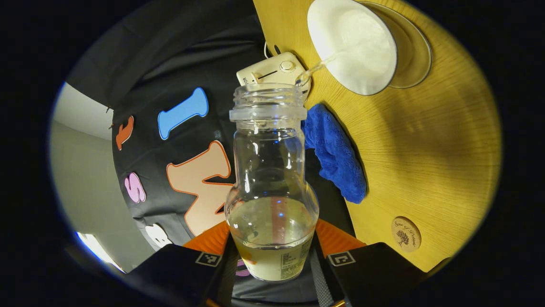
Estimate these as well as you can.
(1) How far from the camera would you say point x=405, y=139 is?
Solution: I'd say 5.1 inches.
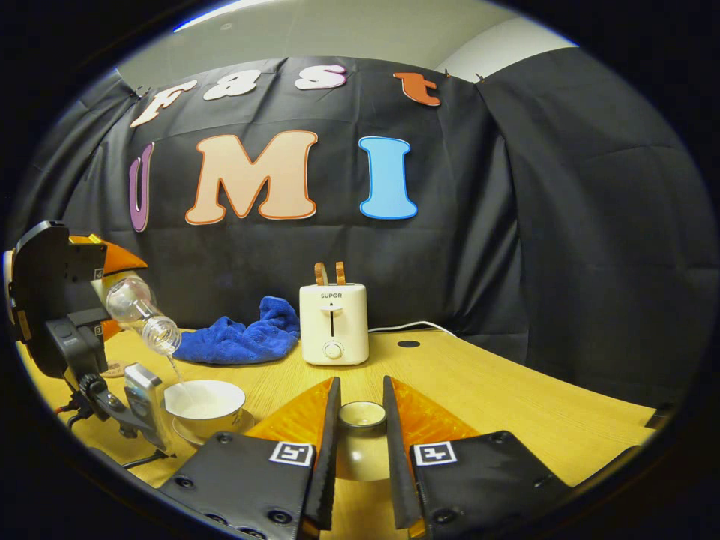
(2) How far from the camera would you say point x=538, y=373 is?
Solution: I'd say 11.2 inches.
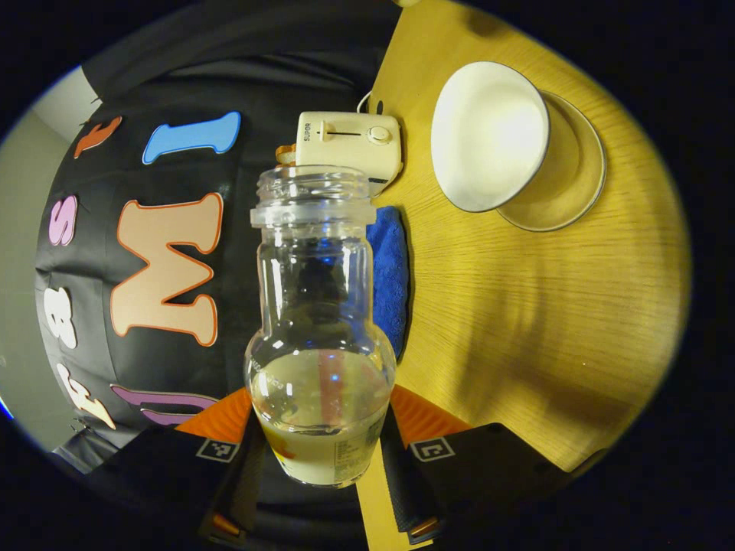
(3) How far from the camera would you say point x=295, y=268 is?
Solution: I'd say 3.2 inches.
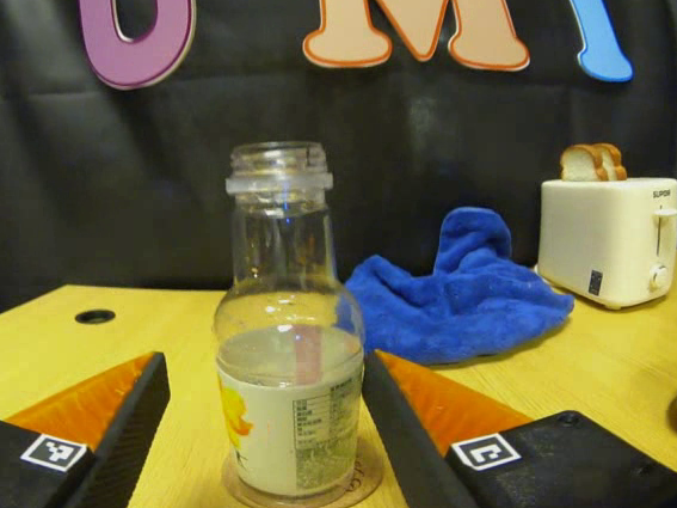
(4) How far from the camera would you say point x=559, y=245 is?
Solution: I'd say 18.1 inches.
